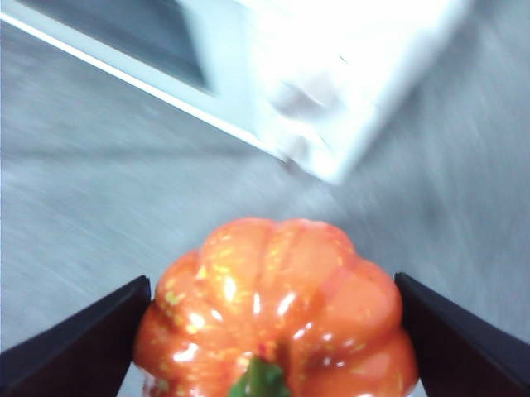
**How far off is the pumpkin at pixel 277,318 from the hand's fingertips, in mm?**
40 millimetres

